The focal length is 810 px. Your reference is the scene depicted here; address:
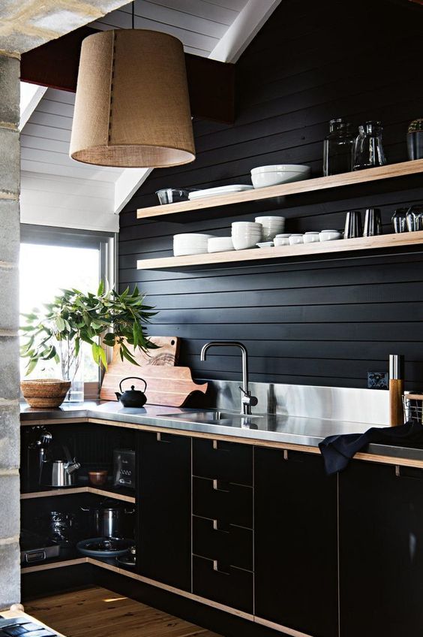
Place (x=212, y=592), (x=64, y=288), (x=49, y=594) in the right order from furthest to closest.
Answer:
(x=64, y=288)
(x=49, y=594)
(x=212, y=592)

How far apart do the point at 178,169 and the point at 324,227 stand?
1.34 meters

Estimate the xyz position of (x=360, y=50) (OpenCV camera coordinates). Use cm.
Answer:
(73, -131, 395)

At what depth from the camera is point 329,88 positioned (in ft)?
13.5

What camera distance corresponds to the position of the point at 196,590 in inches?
149

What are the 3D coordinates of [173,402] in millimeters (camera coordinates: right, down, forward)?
(-220, 486, 4703)

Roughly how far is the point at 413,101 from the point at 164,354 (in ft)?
6.99

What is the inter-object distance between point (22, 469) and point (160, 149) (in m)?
2.36

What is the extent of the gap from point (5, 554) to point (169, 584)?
89.7 inches

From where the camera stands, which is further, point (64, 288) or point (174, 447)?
point (64, 288)

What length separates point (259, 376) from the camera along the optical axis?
4445 mm

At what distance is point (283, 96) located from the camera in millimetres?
4359

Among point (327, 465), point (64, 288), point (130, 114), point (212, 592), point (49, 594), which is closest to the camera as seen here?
point (130, 114)

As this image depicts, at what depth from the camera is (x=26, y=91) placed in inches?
178

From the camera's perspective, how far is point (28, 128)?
15.8 feet

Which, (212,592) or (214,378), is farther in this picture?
(214,378)

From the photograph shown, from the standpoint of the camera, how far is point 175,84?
2424 mm

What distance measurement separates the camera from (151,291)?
17.2ft

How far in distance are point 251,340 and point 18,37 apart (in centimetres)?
296

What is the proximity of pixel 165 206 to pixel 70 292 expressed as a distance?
0.83 m

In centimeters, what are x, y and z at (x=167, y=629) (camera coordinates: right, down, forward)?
(-21, 148, 386)

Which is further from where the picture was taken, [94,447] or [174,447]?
[94,447]

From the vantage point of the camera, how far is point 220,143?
477cm
